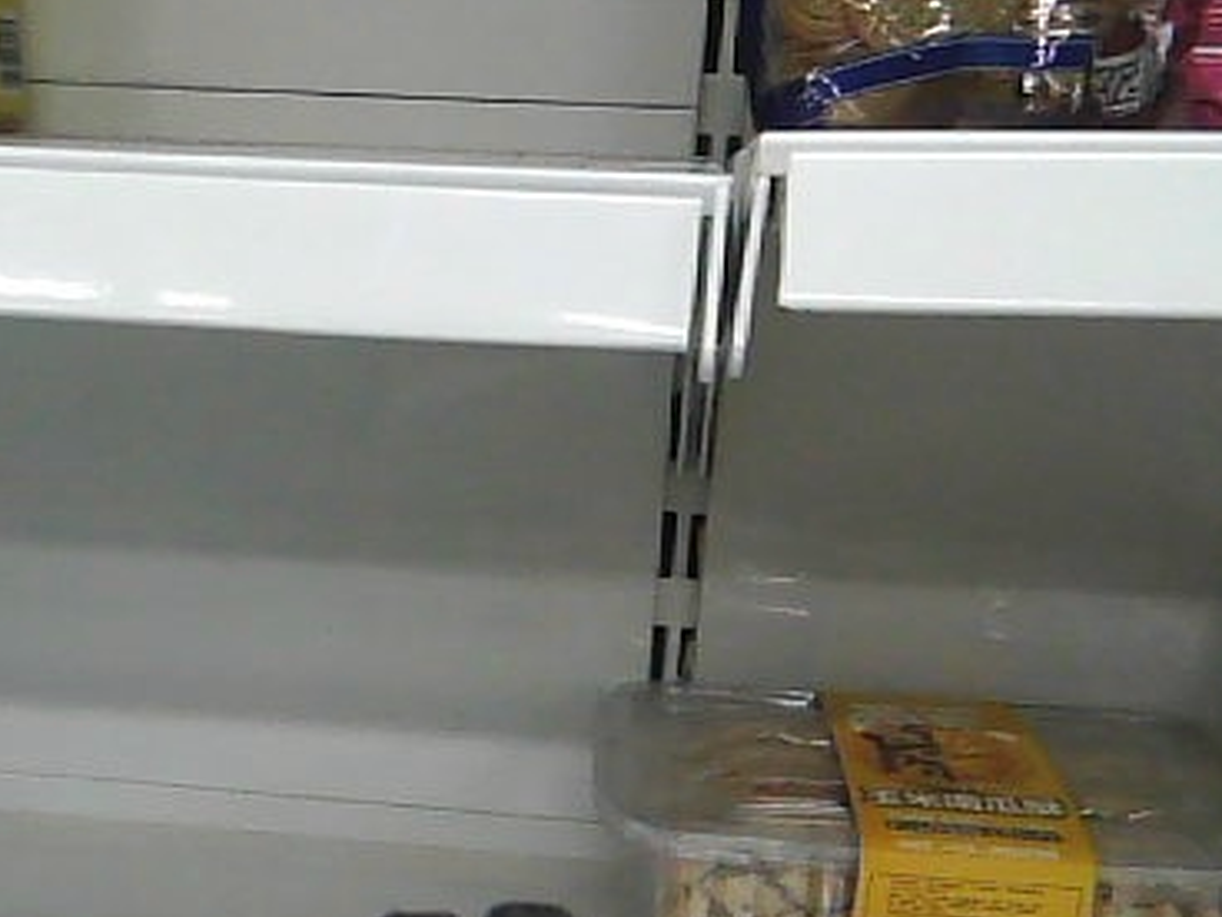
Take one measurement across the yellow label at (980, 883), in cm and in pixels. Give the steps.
Real size ~ 7.4 cm
Endpoints: (858, 883), (1094, 883)
Size in pixels = 1094 - 858 = 236 px
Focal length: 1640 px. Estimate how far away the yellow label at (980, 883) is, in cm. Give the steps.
Distance = focal length * real size / size in pixels = 1640 * 7.4 / 236 = 51.4 cm
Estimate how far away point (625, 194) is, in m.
0.310
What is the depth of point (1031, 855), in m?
0.533
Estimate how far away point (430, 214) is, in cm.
32.1
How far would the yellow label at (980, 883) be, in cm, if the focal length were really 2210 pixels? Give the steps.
Distance = focal length * real size / size in pixels = 2210 * 7.4 / 236 = 69.3 cm
